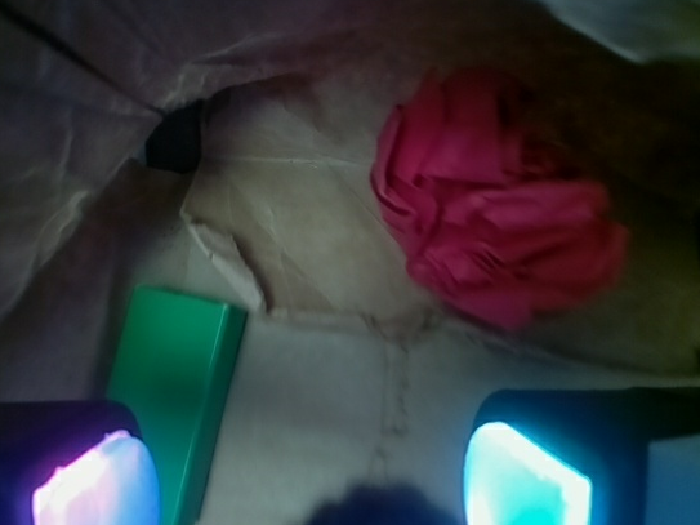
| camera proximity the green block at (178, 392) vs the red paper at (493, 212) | red paper |
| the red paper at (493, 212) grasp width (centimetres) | 5.8 |
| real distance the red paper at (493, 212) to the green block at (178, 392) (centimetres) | 8.7 |
